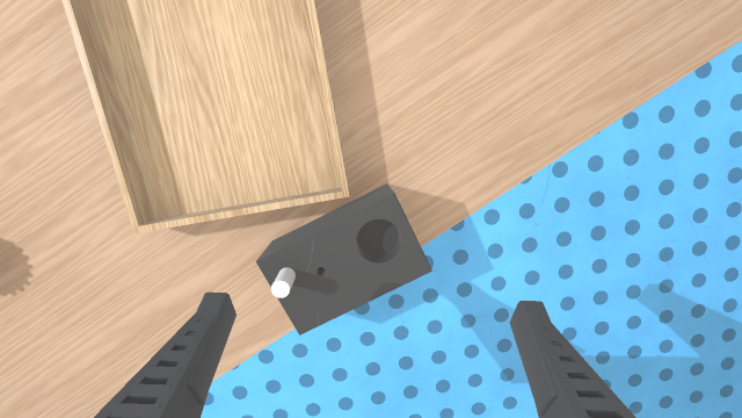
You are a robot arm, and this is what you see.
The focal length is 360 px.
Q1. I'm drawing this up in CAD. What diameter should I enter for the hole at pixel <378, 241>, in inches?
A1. Approx. 0.9 inches.

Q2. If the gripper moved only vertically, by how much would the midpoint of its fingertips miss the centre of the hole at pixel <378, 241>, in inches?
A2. Approx. 0.4 inches.

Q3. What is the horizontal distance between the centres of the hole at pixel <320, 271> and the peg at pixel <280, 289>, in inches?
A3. Approx. 0.7 inches.

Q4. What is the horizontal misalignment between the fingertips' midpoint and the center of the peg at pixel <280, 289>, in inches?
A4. Approx. 1.7 inches.

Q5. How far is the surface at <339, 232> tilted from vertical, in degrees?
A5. Approx. 90 deg.

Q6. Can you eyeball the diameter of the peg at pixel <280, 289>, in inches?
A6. Approx. 0.3 inches.

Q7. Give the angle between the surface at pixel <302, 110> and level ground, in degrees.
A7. Approx. 0 deg.

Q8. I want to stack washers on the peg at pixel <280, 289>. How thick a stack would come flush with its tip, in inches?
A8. Approx. 0.7 inches.

